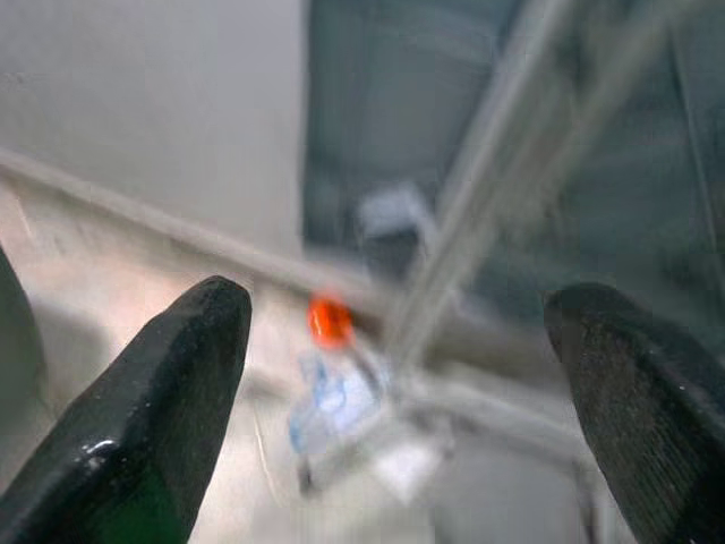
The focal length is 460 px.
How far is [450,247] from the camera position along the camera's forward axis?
0.49 m

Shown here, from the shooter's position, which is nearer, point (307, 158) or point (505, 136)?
point (505, 136)

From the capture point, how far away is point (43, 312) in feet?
2.81

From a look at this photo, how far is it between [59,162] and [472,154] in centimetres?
87.4

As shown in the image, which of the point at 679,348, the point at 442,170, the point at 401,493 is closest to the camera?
the point at 679,348

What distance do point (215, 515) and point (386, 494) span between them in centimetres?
27.3

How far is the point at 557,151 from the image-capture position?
15.80 inches

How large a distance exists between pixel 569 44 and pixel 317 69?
0.751 feet

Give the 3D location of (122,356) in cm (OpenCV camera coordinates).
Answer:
(-3.6, 1.4, 6.8)

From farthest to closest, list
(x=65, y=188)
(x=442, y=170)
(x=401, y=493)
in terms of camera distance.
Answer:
(x=65, y=188), (x=401, y=493), (x=442, y=170)

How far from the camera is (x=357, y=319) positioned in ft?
3.06

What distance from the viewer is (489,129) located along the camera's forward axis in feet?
1.23

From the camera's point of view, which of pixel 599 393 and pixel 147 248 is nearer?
pixel 599 393

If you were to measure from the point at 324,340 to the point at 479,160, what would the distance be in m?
0.59

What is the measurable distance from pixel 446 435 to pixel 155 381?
2.708 ft

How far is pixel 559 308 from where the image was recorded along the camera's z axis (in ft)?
0.31

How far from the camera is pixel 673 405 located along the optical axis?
0.06 m

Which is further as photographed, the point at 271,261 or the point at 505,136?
the point at 271,261

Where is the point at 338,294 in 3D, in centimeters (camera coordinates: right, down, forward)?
(-5.0, 5.8, 91.5)

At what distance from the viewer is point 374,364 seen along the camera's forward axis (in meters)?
0.90

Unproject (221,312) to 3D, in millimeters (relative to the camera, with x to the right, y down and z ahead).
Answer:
(-26, 9, 84)

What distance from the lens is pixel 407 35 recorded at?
1.301 feet

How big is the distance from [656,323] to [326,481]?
77.6 cm
